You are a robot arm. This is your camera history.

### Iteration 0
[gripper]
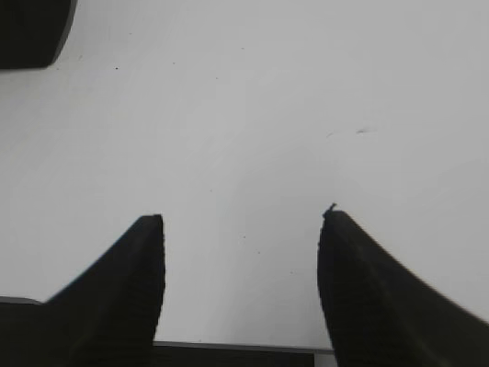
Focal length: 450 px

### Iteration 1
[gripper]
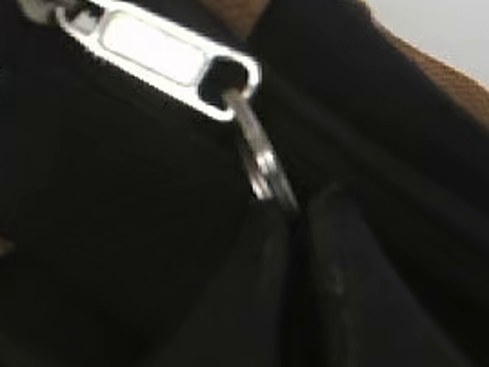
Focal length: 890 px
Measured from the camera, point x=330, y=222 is 11.0 centimetres away.
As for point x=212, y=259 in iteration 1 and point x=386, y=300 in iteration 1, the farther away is point x=212, y=259 in iteration 1.
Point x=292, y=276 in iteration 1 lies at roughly 10.1 centimetres from the camera.
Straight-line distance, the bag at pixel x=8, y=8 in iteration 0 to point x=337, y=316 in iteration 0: 38.8 centimetres.
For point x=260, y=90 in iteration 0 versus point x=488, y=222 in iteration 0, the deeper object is point x=260, y=90 in iteration 0.
